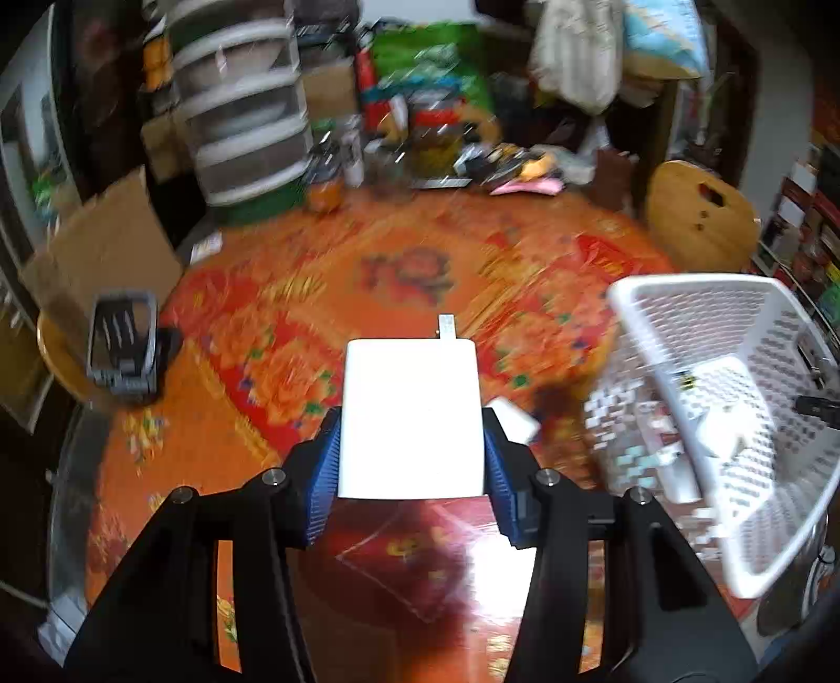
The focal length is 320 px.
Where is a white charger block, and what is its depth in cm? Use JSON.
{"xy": [412, 430], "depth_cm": 10.1}
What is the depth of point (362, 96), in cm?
83.6
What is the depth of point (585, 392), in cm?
26.3
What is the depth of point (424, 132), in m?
0.514
